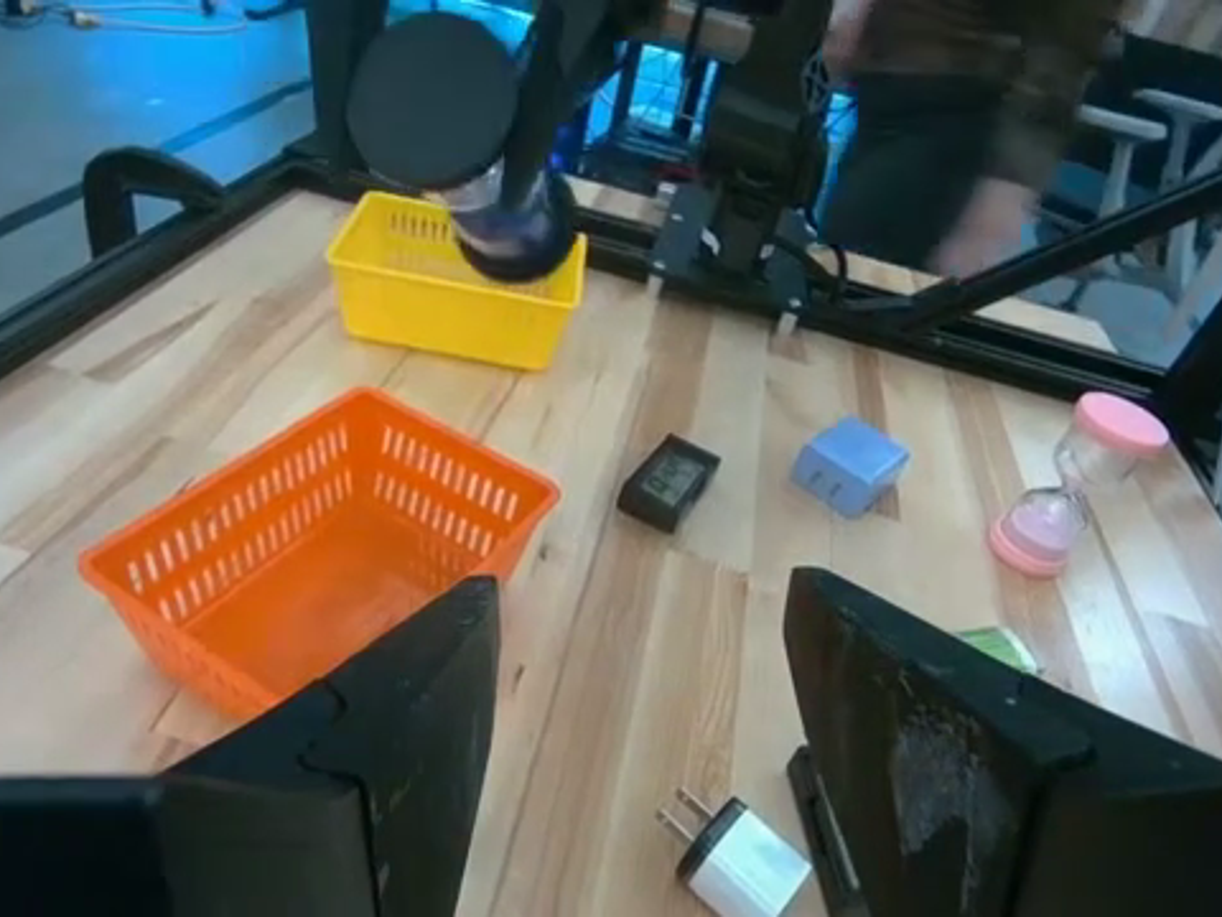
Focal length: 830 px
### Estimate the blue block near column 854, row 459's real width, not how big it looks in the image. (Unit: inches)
1.9 inches wide.

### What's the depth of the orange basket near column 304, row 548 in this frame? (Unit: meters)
The orange basket near column 304, row 548 sits about 0.377 meters away.

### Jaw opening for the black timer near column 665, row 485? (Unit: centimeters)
About 3.4 centimeters.

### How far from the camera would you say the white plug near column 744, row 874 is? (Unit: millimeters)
Depth: 270 millimeters.

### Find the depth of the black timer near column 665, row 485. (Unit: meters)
Looks like 0.441 meters.

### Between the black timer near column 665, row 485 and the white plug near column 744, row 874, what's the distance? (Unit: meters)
They're about 0.212 meters apart.

